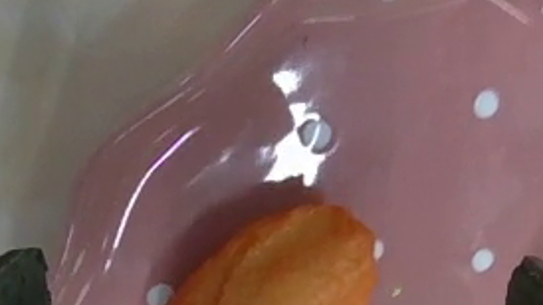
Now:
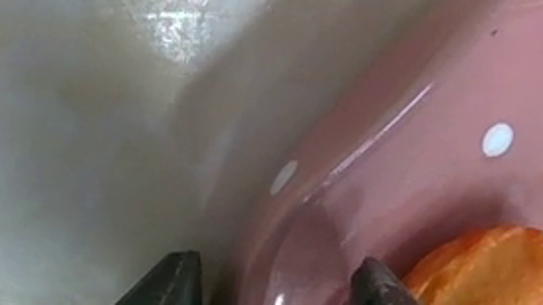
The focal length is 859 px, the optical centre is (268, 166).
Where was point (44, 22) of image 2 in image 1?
out of view
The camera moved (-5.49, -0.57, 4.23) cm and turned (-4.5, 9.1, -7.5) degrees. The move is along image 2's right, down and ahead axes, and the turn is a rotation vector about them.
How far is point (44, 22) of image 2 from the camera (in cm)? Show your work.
Same point in image 1: out of view, so can't triangulate
Estimated depth ~ 12.1 cm
